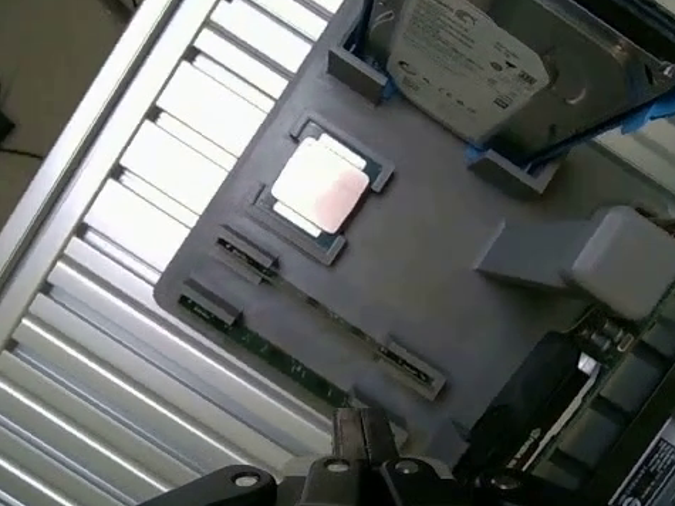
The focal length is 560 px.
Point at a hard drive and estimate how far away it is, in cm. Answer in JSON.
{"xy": [516, 39], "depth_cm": 18.7}
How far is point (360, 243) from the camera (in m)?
0.311
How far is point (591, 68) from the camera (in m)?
0.177
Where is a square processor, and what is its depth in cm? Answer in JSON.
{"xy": [323, 182], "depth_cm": 29.6}
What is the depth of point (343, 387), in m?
0.316
